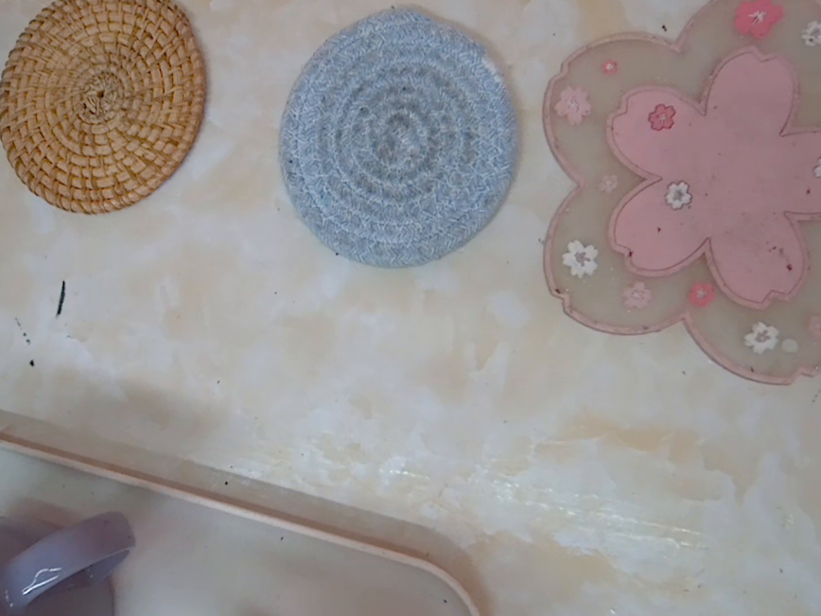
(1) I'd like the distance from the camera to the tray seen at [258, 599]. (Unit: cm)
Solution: The depth is 27.2 cm.
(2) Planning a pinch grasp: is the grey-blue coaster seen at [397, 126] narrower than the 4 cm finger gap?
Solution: No
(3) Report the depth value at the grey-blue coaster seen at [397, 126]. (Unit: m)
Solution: Around 0.282 m.
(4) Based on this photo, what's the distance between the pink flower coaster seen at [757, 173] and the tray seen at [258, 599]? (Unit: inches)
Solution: 10.4 in or so.
